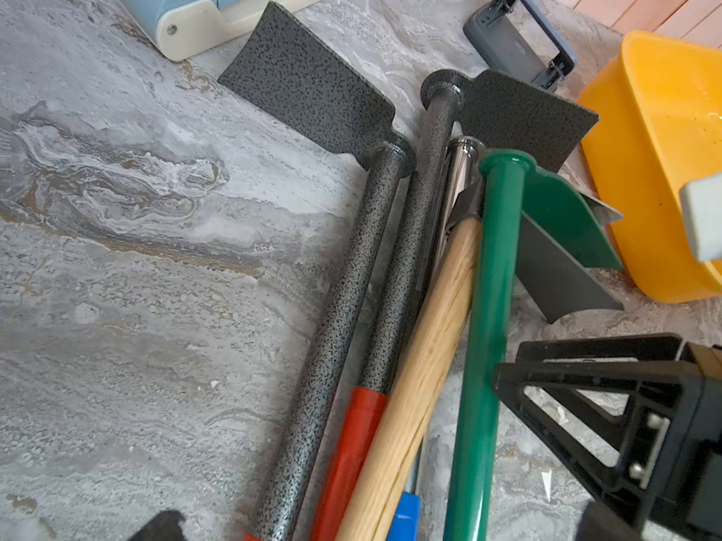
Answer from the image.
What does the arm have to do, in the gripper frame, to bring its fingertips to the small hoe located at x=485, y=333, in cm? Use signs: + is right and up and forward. (5.7, -2.7, 12.3)
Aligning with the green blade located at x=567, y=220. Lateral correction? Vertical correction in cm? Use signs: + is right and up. (13.3, 0.5)
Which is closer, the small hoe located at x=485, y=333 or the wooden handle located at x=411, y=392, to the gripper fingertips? wooden handle
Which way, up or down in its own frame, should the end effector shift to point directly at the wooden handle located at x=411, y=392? down
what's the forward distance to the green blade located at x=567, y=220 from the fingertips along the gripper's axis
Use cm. 21.3
